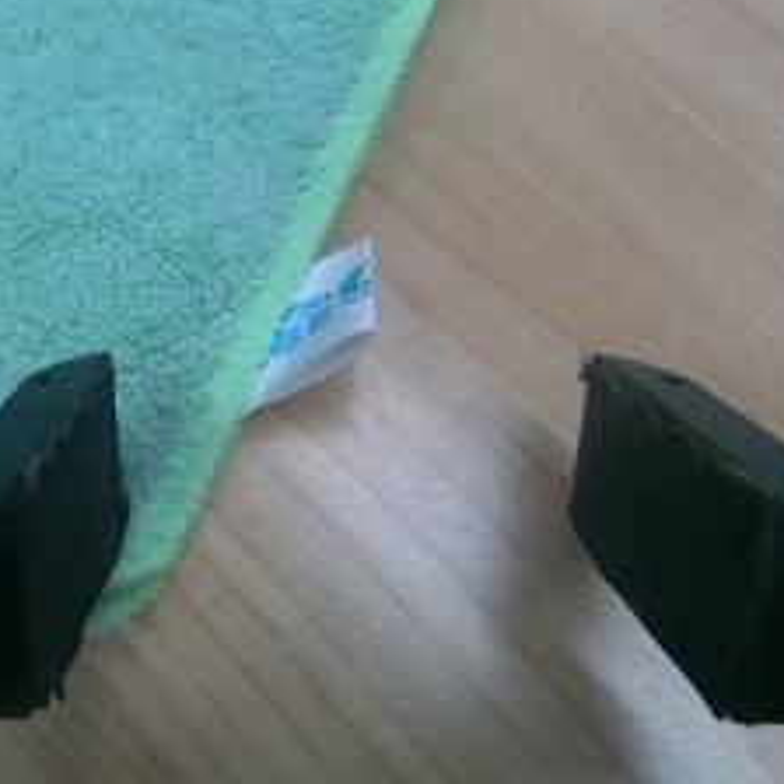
The width of the small white care label @ (327, 327) is 1.3 cm.
The camera is separated from the small white care label @ (327, 327) by 11.6 cm.
The length of the small white care label @ (327, 327) is about 2.6 cm.
